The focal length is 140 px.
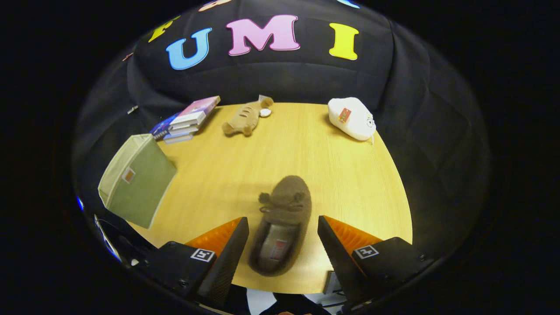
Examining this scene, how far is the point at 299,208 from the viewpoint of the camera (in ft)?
0.770

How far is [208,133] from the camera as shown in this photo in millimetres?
531

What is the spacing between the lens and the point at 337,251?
0.083 m

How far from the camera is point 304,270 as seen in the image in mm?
189

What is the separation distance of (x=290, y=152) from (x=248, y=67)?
1.872 ft

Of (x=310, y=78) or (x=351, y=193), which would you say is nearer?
(x=351, y=193)

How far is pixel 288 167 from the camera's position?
38.3 cm

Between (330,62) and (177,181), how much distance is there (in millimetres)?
876

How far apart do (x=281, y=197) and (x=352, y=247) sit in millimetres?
184

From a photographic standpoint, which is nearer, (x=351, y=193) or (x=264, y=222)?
(x=264, y=222)

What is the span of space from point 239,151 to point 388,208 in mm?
471

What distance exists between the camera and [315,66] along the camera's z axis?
55.0cm

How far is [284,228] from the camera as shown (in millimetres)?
221

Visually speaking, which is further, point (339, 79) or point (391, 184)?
point (339, 79)

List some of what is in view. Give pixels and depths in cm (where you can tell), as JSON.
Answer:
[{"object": "green fabric storage box", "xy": [136, 185]}, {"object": "bow", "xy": [288, 206], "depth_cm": 23.8}]

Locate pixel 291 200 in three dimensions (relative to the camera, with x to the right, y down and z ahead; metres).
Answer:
(0.014, 0.076, 0.249)

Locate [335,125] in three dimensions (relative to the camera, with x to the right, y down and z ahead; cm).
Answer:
(18.2, -15.2, 46.6)

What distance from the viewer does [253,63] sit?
53.9cm
